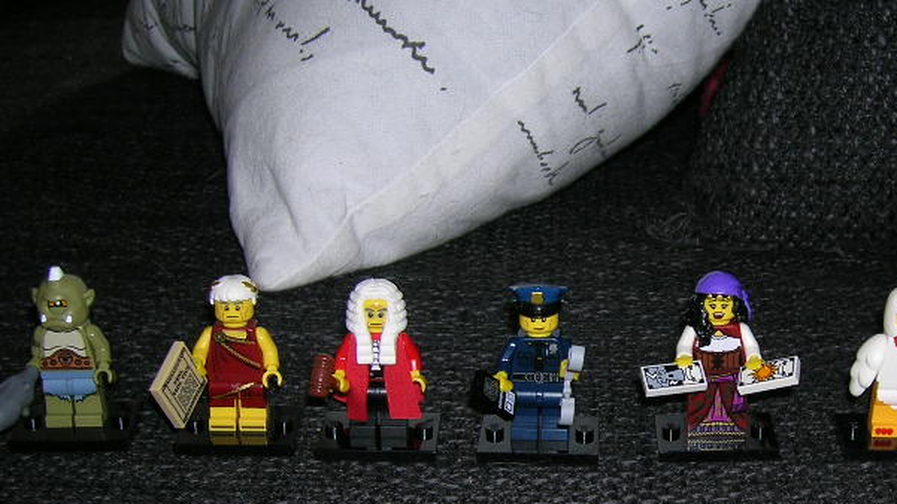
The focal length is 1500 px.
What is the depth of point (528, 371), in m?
0.382
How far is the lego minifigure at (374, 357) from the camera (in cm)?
39.5
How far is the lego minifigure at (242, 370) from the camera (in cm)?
39.2
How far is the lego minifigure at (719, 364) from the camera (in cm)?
39.8
